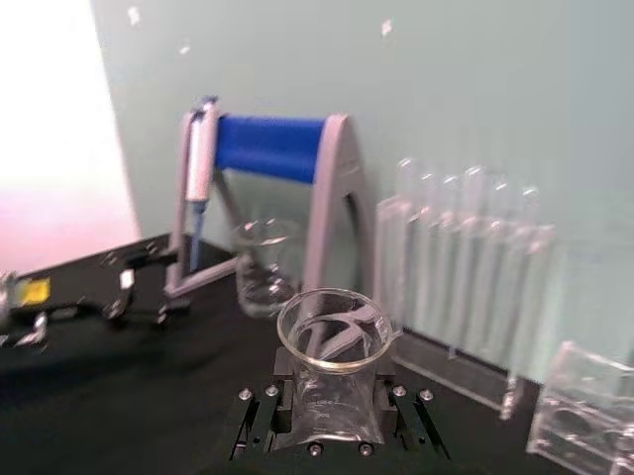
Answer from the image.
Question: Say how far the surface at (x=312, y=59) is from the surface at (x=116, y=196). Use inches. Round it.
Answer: The distance is about 30 in.

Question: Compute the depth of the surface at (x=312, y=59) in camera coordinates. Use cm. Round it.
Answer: Roughly 50 cm from the viewpoint.

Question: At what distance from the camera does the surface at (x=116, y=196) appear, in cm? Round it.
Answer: Roughly 104 cm.

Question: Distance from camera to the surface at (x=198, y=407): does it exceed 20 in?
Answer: no

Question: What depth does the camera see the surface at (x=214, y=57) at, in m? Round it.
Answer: 0.63 m from the camera.

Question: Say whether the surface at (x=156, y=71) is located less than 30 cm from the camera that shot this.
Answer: no

